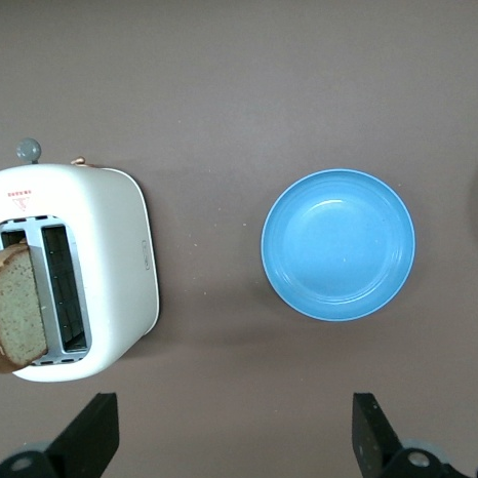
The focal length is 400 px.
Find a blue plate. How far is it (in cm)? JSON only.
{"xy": [339, 238], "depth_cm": 53.2}
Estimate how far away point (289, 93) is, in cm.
51.6
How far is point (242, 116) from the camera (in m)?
0.52
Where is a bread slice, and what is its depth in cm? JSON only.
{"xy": [2, 303], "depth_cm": 34.1}
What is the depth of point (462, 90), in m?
0.51
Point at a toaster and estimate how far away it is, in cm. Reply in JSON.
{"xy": [79, 214], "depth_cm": 38.4}
